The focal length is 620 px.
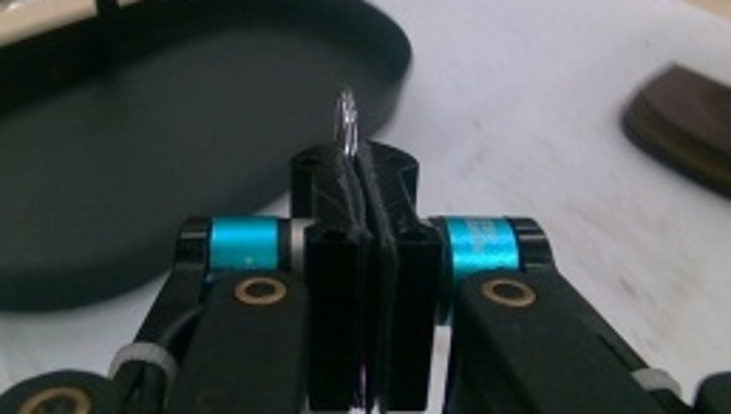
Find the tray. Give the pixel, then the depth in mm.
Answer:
(46, 165), 275 mm

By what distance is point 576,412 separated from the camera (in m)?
0.058

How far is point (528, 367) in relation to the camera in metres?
0.064

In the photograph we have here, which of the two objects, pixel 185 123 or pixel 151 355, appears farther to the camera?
pixel 185 123

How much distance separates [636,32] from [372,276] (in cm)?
52.6

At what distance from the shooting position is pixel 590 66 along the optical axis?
47.3 centimetres

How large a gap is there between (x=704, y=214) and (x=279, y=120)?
0.792 feet

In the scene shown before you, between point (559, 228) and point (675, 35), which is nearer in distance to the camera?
point (559, 228)

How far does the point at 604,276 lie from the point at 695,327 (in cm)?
4.3

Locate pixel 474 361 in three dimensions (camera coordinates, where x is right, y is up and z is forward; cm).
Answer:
(1.2, -1.8, 7.3)

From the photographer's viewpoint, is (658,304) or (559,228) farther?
(559,228)

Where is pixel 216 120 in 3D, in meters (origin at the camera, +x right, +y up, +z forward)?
(-0.082, 0.047, 0.327)

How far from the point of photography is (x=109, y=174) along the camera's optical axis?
281 mm

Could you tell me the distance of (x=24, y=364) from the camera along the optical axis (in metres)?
0.209

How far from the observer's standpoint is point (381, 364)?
0.086m

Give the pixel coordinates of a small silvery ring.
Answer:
(347, 120)

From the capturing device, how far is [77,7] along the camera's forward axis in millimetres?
399

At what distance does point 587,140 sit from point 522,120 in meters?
0.041

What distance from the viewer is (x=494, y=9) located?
20.22 inches
